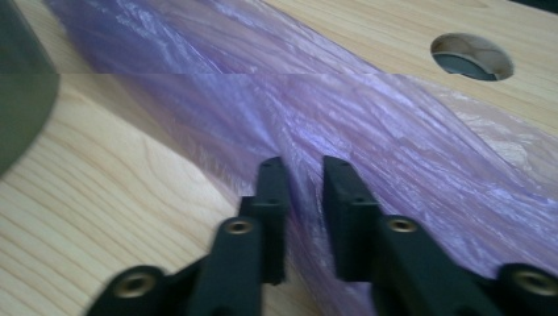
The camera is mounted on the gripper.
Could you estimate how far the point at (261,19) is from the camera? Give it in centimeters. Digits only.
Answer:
19.3
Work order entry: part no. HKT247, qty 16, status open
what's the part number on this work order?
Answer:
HKT247
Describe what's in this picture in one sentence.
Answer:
A close-up of a black two-fingered gripper over a crinkled, see-through purple plastic bag or film lying across a light wooden surface with a round hole in it.
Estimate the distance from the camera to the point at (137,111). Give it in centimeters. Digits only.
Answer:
14.4
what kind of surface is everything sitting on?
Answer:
It's a light-coloured surface with visible wood grain.
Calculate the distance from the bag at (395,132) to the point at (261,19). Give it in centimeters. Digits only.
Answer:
11.7
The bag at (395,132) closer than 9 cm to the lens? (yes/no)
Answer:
No
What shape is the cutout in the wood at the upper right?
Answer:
It's round.
